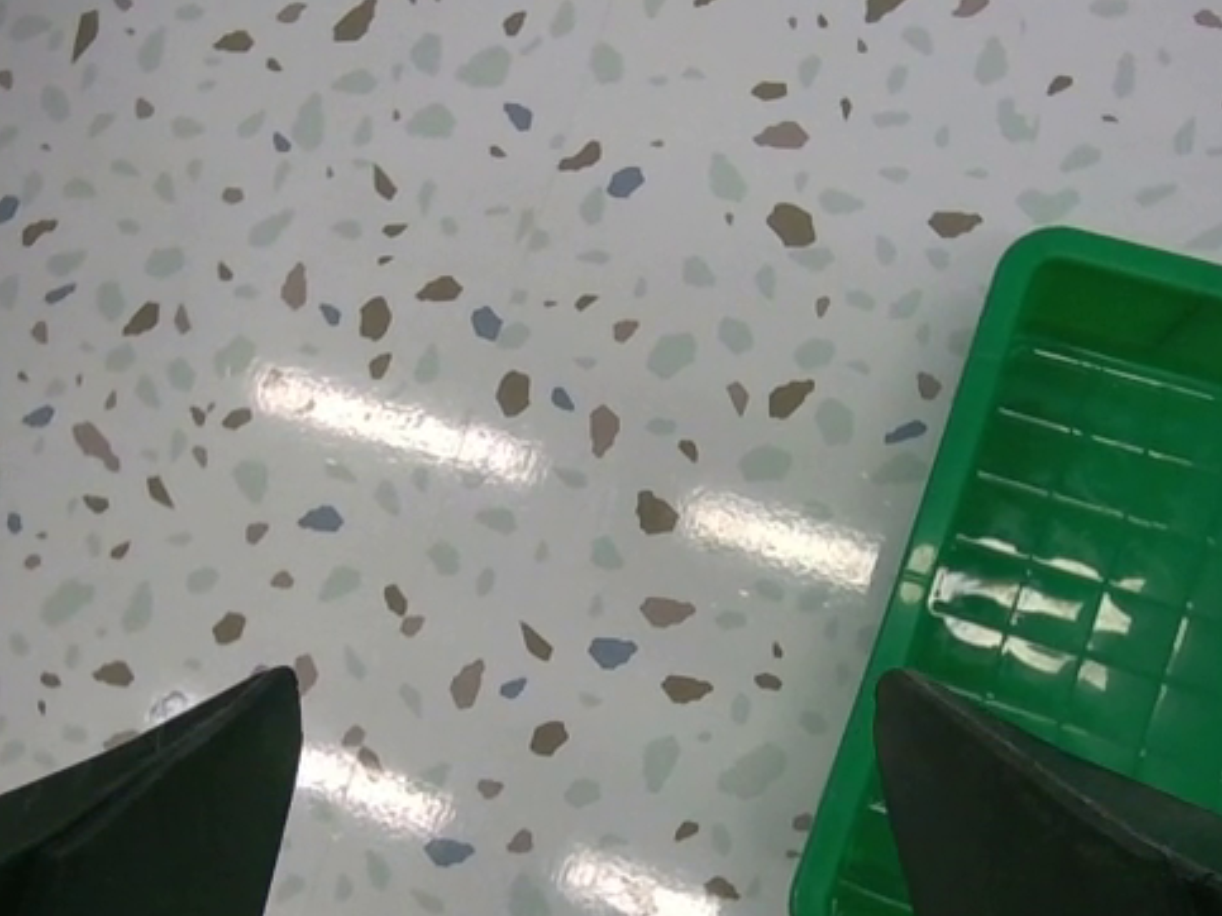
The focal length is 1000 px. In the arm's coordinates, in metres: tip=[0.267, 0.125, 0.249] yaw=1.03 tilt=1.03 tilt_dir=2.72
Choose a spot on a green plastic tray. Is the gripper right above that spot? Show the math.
Green plastic tray: pixel (1182, 537)
Spot straight below the gripper: (709, 709)
Error right in the image ≈ 0.173 m
Error up in the image ≈ 0.062 m
Image right, in the arm's axes = (cos(yaw), sin(yaw)) = (cos(1.03), sin(1.03)) = (0.515, 0.857)
Image up, in the arm's axes = (-sin(yaw), cos(yaw)) = (-0.857, 0.515)
Move = error right × image right + error up × image up = 0.173 × (0.515, 0.857) + 0.062 × (-0.857, 0.515) = (0.036, 0.180) m
Goal = tip + move = (0.267, 0.125) + (0.036, 0.180) = (0.303, 0.305) m
Length of the move = √(0.036² + 0.180²) = 0.184 m
Lined up (within 0.02 m)? 0.184 ≥ 0.02, so no
